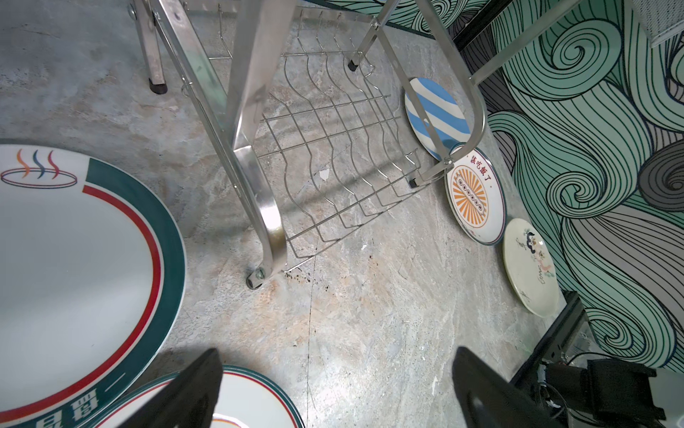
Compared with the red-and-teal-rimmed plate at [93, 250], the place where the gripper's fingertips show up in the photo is lower.
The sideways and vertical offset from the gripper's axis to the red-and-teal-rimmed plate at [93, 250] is 203 millimetres left and 24 millimetres down.
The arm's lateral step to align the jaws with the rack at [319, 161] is 22 millimetres left.
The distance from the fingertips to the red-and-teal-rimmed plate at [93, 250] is 233 millimetres.
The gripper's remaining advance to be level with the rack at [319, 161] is 280 millimetres.
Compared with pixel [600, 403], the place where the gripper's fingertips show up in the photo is higher.
